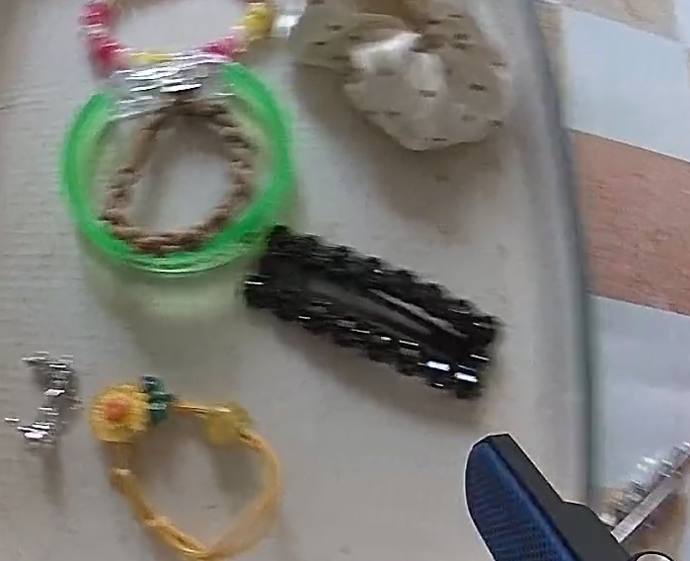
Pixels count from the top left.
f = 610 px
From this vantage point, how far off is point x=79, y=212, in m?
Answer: 0.177
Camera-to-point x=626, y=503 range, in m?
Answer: 0.185
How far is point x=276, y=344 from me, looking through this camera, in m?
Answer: 0.185
